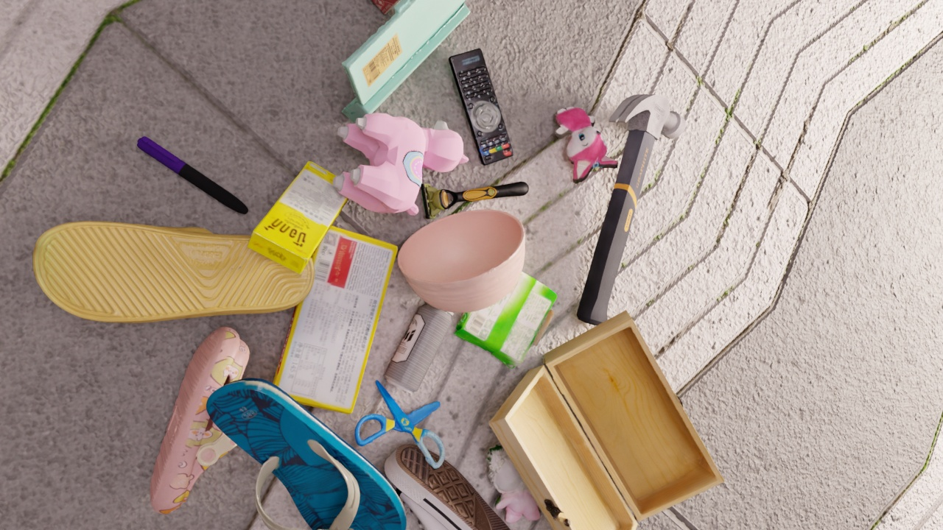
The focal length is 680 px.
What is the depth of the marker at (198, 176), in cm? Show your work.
Opposite edges: (138, 139), (247, 212)
Physical span across the view ≈ 14.3 cm
Apparent span = √((247 − 138)² + (212 − 139)²) = 131 px
Distance from the camera = focal length × physical span / apparent span = 680 × 14.3 / 131 = 74.2 cm
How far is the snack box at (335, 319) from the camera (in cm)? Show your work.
Opposite edges: (361, 234), (310, 406)
Physical span across the view ≈ 20.5 cm
Apparent span = √((361 − 310)² + (406 − 234)²) = 179 px
Distance from the camera = focal length × physical span / apparent span = 680 × 20.5 / 179 = 77.9 cm
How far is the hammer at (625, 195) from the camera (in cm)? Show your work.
Opposite edges: (665, 97), (577, 317)
Physical span across the view ≈ 31.2 cm
Apparent span = √((665 − 577)² + (317 − 97)²) = 237 px
Distance from the camera = focal length × physical span / apparent span = 680 × 31.2 / 237 = 89.5 cm
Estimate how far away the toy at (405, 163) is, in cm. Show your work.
Opposite edges: (338, 135), (459, 135)
Physical span across the view ≈ 14.0 cm
Apparent span = 459 − 338 = 121 px
Distance from the camera = focal length × physical span / apparent span = 680 × 14.0 / 121 = 78.7 cm
